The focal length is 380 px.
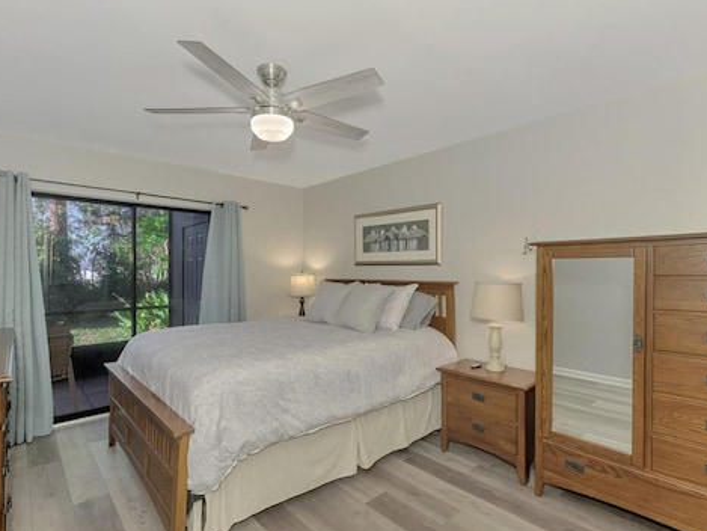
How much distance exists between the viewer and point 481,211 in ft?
10.5

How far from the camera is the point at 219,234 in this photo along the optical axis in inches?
163

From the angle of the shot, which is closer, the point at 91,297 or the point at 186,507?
the point at 186,507

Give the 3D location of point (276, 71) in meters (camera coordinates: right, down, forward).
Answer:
(-0.38, -0.94, 1.85)

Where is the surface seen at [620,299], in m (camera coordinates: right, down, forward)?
(1.45, 0.19, 2.16)

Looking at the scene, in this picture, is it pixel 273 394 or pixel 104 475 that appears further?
pixel 104 475

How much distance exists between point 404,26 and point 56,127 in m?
2.79

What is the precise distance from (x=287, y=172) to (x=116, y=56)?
2.38m

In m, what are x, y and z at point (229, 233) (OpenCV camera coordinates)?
(-1.37, -0.36, 4.16)

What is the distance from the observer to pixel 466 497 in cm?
234

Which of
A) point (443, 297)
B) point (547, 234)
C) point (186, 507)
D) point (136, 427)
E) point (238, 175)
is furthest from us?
point (238, 175)

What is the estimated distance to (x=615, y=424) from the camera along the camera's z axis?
2.14 metres

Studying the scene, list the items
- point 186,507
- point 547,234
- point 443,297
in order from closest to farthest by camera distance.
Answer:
point 186,507, point 547,234, point 443,297

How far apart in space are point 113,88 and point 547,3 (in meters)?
2.37

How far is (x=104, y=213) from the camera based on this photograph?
3.57m

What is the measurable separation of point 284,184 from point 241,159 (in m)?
1.06

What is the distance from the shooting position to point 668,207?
7.68ft

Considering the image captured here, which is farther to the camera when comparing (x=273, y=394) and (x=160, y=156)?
(x=160, y=156)

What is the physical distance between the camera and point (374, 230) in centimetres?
408

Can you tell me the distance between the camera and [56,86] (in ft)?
7.39

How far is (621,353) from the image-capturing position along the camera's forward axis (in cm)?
214

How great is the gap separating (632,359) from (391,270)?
2.21 metres

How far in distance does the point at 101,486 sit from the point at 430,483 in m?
2.09
